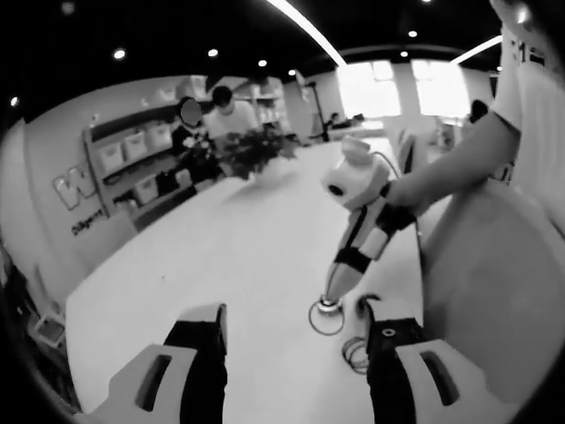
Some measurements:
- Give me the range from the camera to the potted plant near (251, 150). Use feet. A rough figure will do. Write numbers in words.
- three feet
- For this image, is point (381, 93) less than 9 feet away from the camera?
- nope
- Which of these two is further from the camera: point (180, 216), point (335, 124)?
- point (335, 124)
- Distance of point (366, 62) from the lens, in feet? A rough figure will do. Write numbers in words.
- twelve feet
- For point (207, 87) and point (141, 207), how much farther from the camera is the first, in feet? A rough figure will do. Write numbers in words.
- four feet
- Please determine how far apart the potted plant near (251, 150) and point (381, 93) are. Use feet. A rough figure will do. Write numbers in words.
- sixteen feet
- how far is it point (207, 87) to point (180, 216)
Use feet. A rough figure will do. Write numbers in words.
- ten feet
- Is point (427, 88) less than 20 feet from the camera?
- yep
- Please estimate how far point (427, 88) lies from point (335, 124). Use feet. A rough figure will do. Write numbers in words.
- ten feet
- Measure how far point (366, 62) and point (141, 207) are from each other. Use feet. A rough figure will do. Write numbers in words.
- eighteen feet
